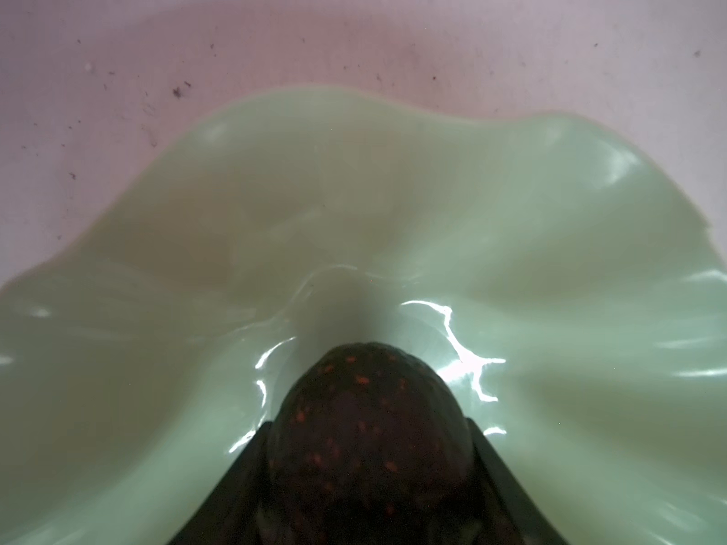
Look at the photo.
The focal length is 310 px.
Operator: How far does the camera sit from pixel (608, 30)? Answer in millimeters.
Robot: 120 millimeters
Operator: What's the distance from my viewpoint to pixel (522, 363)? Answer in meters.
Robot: 0.112 meters
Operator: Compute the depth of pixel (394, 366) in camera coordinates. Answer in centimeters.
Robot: 7.4 centimeters
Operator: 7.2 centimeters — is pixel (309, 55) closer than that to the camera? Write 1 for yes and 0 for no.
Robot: 0
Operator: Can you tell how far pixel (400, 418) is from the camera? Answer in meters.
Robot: 0.067 meters
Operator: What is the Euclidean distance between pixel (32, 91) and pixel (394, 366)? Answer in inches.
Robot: 6.0 inches
